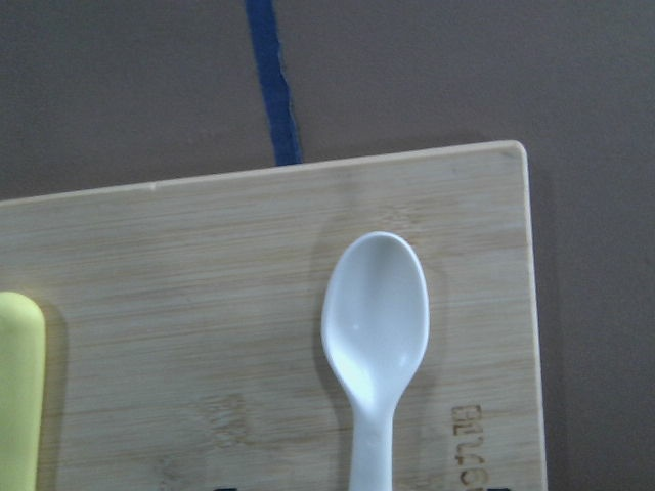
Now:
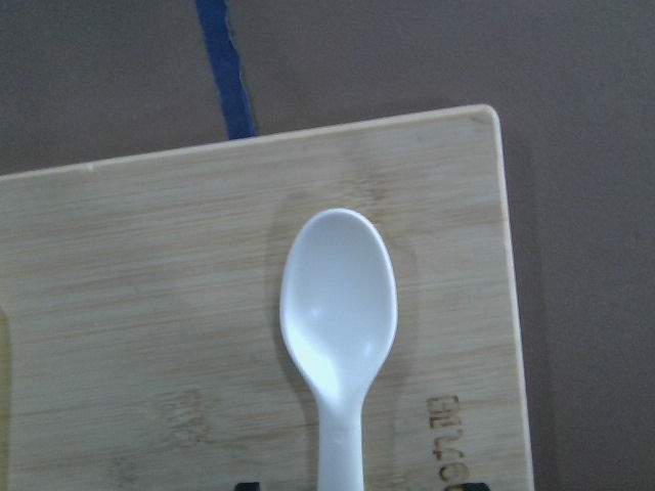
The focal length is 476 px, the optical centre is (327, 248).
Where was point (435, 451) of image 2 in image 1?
[457, 457]
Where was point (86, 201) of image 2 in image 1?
[146, 217]
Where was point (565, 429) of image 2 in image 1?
[576, 439]
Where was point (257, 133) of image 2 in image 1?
[303, 160]
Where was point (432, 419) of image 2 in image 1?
[456, 427]
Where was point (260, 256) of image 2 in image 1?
[304, 272]
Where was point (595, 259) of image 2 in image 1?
[608, 282]
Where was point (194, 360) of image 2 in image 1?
[239, 366]
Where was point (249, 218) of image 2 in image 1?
[295, 237]
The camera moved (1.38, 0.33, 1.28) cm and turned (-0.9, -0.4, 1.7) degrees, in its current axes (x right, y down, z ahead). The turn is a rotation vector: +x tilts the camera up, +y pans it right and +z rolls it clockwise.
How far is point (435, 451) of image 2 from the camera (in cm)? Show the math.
In image 1: (457, 457)
Lens distortion: small
Without the rotation = (457, 457) rotated by (0.9, 0.4, -1.7) degrees = (466, 445)
Disparity in x = 466 − 435 = 31 px
Pixels from centre = 466 − 327 = 139 px
Depth = (focal length × move right − pixels from centre × move ahead) ÷ disparity = (476 × 1.38 − 139 × 1.28) ÷ 31 = (656.88 − 177.92) ÷ 31 = 478.96 ÷ 31 = 15.5 cm
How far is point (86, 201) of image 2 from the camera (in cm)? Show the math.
In image 1: (146, 217)
Lens distortion: small
Without the rotation = (146, 217) rotated by (0.9, 0.4, -1.7) degrees = (149, 215)
Disparity in x = 149 − 86 = 63 px
Pixels from centre = 149 − 327 = -178 px
Depth = (focal length × move right − pixels from centre × move ahead) ÷ disparity = (476 × 1.38 − (-178) × 1.28) ÷ 63 = (656.88 − (-227.84)) ÷ 63 = 884.72 ÷ 63 = 14.0 cm
